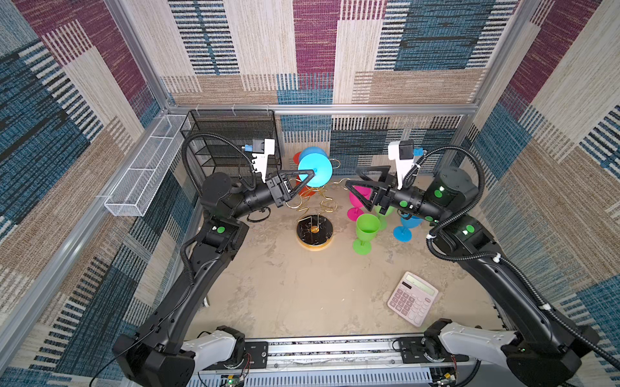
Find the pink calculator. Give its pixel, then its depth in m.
(411, 291), 0.845 m
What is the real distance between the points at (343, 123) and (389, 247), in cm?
55.2
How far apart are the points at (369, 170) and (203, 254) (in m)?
0.394
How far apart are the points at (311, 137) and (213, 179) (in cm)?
70.9
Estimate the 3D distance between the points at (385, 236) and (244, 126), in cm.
75.3
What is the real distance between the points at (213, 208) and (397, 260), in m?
0.749
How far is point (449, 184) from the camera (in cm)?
42.2
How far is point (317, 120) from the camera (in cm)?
103.1
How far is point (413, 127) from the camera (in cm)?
106.6
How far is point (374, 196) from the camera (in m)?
0.499
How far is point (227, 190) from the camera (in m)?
0.443
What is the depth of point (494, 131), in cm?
88.2
